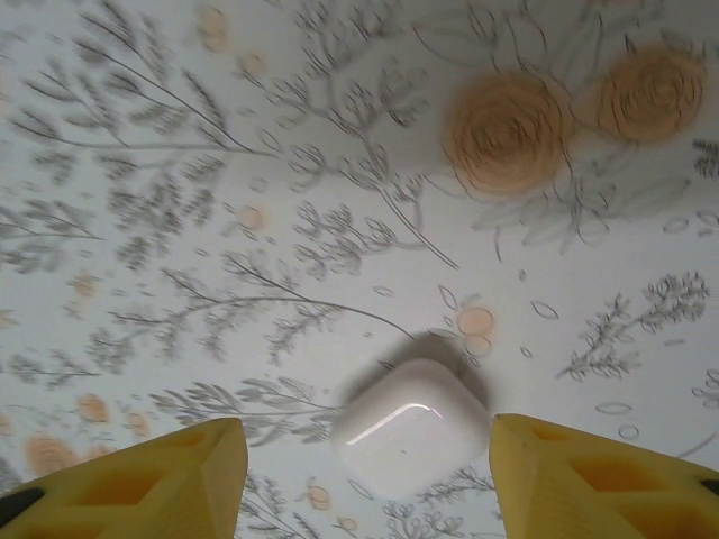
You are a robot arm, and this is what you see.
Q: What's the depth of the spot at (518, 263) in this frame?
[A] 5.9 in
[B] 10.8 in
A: [A]
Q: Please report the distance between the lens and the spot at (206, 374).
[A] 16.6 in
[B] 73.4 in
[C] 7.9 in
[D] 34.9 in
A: [C]
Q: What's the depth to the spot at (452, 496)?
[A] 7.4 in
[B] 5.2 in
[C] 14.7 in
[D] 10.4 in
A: [A]
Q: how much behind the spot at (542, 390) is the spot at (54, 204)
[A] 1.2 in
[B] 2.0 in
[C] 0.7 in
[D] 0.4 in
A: [A]
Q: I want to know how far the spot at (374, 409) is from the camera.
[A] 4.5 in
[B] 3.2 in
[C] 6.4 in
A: [C]
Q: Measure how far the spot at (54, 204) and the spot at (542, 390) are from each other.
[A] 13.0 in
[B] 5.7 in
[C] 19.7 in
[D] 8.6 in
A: [D]
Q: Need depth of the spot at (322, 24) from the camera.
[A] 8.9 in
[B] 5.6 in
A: [B]
